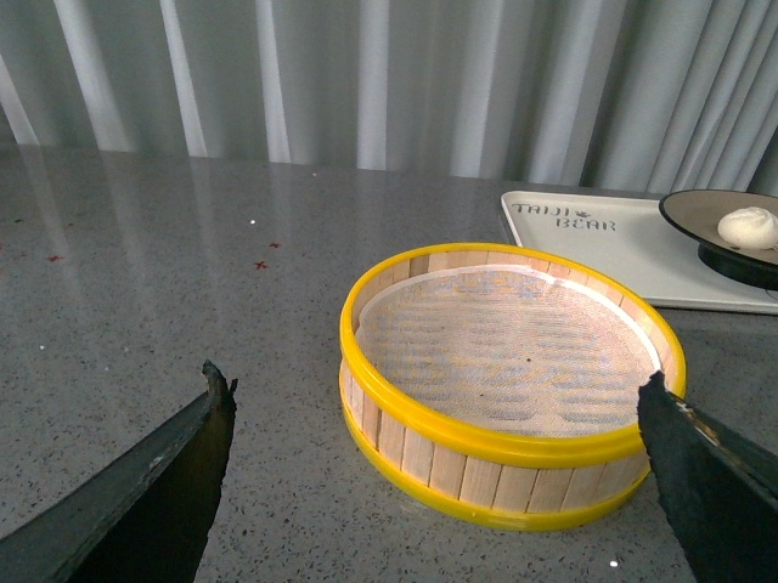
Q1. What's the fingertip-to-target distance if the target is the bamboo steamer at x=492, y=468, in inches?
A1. 6.3 in

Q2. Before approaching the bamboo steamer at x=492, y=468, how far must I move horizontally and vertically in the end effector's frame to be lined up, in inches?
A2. right 1.7 in; down 4.9 in

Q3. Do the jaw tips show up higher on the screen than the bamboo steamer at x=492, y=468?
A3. yes

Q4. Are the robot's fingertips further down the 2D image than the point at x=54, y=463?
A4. no

